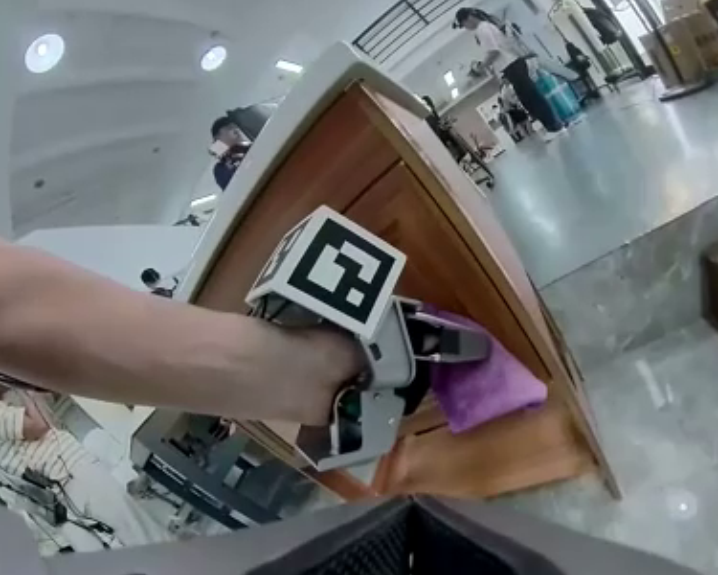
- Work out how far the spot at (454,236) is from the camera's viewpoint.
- around 9.7 inches
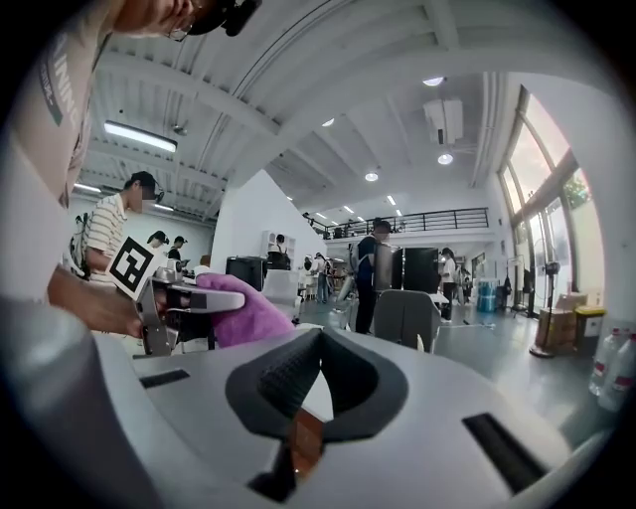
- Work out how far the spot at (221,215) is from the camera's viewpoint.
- around 94.4 inches
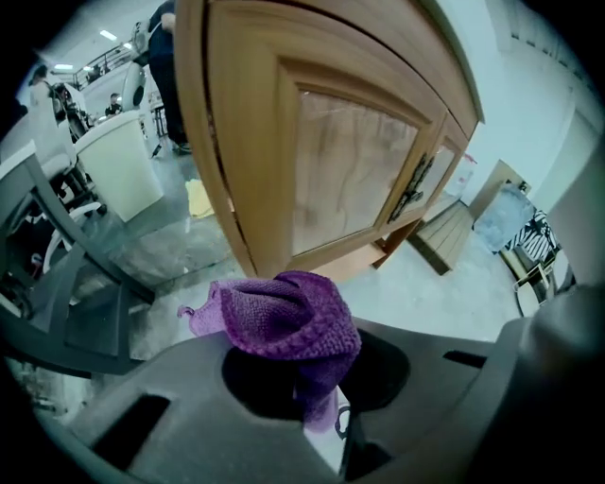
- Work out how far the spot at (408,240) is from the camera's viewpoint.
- around 34.5 inches
